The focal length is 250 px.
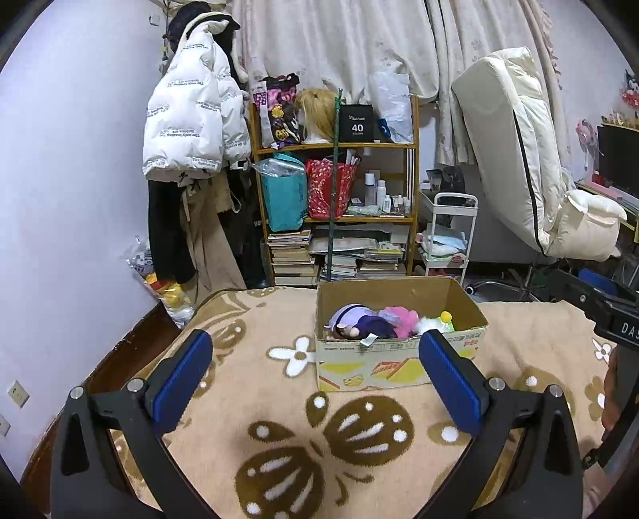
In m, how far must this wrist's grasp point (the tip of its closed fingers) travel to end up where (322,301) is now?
0.293

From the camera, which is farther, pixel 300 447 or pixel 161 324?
pixel 161 324

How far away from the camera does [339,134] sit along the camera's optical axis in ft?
3.000

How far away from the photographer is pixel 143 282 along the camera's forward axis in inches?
36.88

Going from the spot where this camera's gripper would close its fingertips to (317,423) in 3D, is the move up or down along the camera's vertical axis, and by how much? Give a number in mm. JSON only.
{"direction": "down", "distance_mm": 186}

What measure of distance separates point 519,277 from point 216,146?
1.565 m

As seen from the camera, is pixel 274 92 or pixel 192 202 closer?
pixel 274 92

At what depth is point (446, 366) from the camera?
0.260 ft

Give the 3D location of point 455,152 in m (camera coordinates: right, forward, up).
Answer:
(0.675, 0.970, 0.521)

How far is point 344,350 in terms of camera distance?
283mm

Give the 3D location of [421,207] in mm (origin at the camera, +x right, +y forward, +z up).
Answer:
(494, 1060, 248)

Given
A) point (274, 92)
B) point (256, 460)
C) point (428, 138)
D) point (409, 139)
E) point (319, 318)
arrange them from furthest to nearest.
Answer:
point (428, 138) → point (409, 139) → point (274, 92) → point (319, 318) → point (256, 460)

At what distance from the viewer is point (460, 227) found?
1109mm

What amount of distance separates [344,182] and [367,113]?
32.0 centimetres

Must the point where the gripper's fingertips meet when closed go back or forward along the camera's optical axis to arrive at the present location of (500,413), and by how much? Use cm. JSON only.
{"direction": "back", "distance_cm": 8.3}

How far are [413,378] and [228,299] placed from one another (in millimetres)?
470

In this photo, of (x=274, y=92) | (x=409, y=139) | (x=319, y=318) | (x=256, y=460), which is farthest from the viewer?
(x=409, y=139)

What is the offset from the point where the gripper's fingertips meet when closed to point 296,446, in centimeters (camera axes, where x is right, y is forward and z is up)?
(-2.5, 11.9, -20.4)

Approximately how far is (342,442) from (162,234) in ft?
3.178

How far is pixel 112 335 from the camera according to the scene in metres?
0.830

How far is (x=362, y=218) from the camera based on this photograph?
1.051 metres

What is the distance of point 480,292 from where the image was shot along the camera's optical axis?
113.9cm

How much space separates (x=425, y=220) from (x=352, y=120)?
0.570 m

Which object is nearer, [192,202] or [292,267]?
[192,202]

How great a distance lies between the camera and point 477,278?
1269mm

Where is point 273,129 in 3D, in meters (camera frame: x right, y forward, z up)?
(-0.176, 0.911, 0.542)

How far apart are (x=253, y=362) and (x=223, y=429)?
136mm
